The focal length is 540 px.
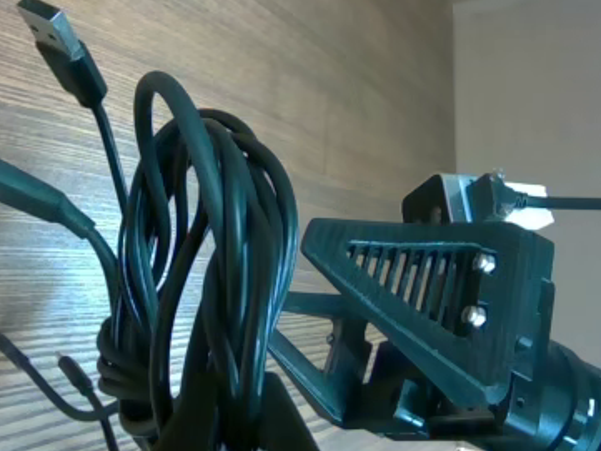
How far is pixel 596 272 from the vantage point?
87.0 centimetres

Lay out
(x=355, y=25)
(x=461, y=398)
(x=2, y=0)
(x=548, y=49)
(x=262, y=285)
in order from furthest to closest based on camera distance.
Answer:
1. (x=548, y=49)
2. (x=355, y=25)
3. (x=2, y=0)
4. (x=461, y=398)
5. (x=262, y=285)

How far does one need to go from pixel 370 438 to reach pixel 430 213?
46.4cm

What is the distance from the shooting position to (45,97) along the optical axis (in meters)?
0.30

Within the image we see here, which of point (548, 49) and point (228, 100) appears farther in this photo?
point (548, 49)

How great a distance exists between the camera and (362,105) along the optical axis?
663mm

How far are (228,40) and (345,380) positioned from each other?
298mm

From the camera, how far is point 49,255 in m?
0.30

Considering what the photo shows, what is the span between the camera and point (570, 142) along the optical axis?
2.925 ft

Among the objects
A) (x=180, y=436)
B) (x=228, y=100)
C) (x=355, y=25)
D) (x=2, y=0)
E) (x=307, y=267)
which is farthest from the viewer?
(x=355, y=25)

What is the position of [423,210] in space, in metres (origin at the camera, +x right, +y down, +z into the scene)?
(0.063, -0.008, 0.289)

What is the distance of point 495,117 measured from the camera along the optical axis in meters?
0.95

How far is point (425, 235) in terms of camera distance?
0.668 feet

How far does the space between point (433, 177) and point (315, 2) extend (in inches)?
14.17

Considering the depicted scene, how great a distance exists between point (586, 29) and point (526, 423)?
2.843 feet

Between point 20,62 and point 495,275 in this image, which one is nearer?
point 495,275

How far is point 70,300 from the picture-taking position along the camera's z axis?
31.3 cm

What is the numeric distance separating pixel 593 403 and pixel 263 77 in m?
0.36

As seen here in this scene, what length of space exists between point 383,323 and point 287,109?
365mm

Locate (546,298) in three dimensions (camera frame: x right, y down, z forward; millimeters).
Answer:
(91, 27, 213)

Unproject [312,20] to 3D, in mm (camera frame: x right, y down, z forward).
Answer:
(11, -215, 564)

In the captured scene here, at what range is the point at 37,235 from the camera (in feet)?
0.96

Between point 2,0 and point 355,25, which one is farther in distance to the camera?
point 355,25
